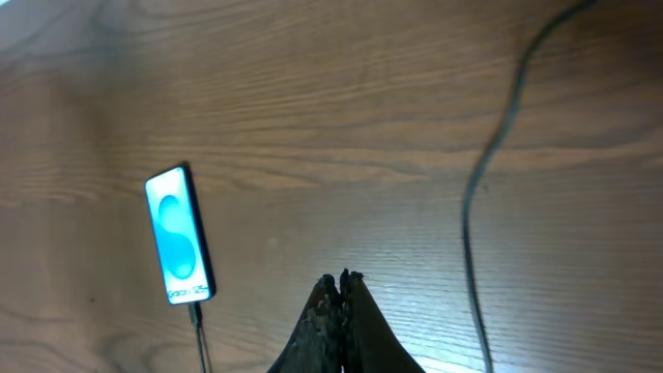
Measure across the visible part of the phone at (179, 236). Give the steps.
Real size ≈ 15.8 cm
Endpoints: (165, 170), (193, 301)
Apparent size = √((193 − 165)² + (301 − 170)²) = 134 px
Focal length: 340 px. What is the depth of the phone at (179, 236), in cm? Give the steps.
Depth = focal length × real size ÷ apparent size = 340 × 15.8 ÷ 134 = 40.1 cm
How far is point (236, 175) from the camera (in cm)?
36.4
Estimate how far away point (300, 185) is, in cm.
33.0
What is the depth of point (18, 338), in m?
0.576
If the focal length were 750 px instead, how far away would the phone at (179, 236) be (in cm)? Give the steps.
Depth = focal length × real size ÷ apparent size = 750 × 15.8 ÷ 134 = 88.4 cm
